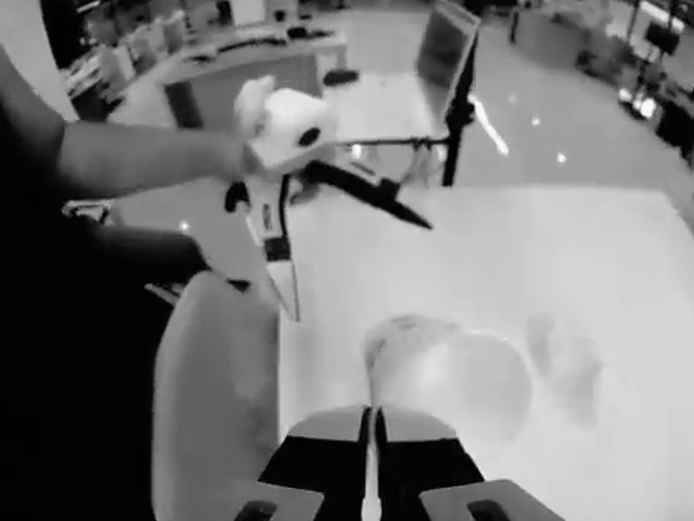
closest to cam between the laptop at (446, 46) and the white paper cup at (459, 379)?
the white paper cup
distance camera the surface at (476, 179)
2074 mm
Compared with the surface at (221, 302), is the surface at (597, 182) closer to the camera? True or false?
false
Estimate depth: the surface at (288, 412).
430 mm
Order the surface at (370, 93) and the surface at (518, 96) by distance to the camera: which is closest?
the surface at (370, 93)
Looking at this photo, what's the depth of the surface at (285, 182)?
282 mm
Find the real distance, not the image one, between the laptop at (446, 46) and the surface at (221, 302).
612 mm
